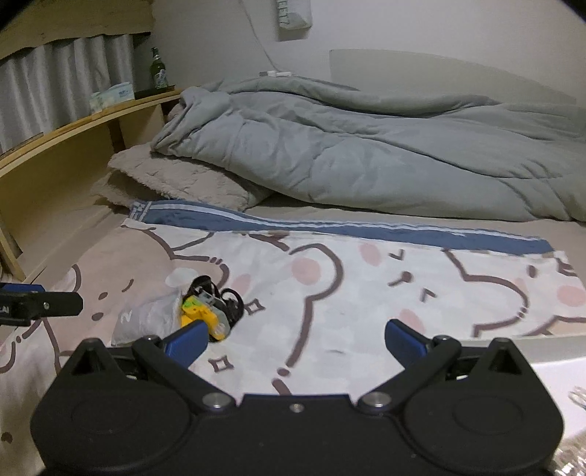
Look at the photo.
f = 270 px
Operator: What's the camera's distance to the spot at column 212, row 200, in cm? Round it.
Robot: approx. 59 cm
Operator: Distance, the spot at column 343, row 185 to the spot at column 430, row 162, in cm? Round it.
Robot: approx. 21 cm
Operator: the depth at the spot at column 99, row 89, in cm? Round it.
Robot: approx. 73 cm
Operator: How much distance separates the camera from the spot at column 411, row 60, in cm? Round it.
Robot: approx. 78 cm
